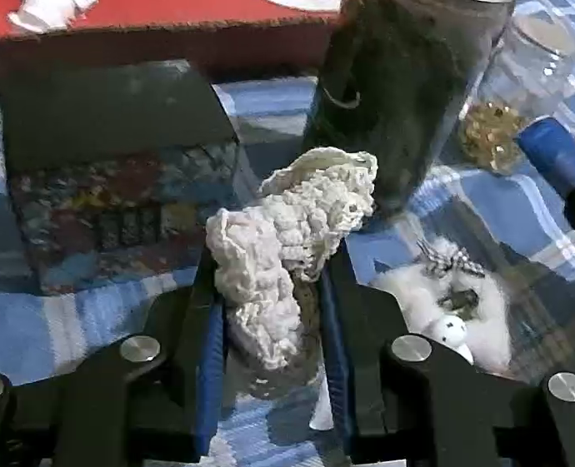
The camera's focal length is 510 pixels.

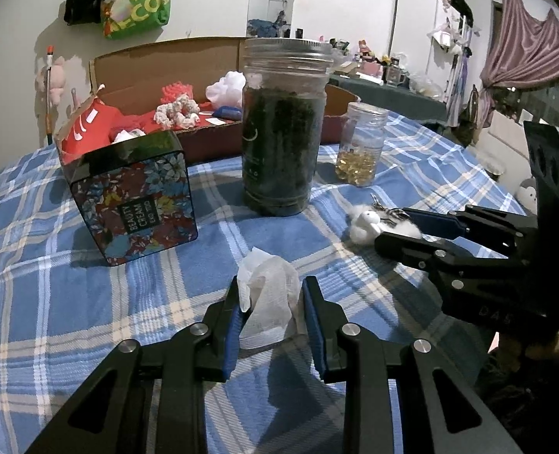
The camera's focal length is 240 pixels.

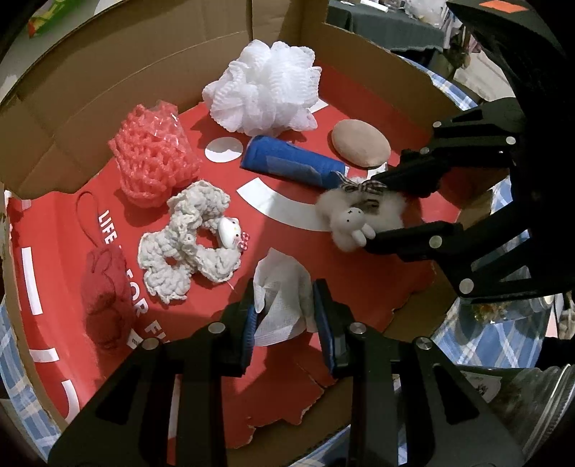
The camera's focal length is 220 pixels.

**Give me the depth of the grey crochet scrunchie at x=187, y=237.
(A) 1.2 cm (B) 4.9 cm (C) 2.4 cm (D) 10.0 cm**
D

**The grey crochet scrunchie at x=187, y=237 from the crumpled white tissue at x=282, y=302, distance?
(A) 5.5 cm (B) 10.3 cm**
A

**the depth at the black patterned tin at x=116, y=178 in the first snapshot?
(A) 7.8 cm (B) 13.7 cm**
B

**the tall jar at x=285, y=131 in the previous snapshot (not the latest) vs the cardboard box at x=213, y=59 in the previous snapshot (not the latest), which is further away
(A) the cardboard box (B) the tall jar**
A

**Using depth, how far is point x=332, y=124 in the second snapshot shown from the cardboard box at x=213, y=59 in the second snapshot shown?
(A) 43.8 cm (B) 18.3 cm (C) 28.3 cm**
C

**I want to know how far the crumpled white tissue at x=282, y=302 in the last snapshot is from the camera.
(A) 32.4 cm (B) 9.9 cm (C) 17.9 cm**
B

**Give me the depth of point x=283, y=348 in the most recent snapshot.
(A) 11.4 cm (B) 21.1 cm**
A

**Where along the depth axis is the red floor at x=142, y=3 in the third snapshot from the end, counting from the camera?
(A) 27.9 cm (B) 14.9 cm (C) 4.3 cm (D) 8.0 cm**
A

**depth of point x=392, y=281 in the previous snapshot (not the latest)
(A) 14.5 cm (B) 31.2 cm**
A

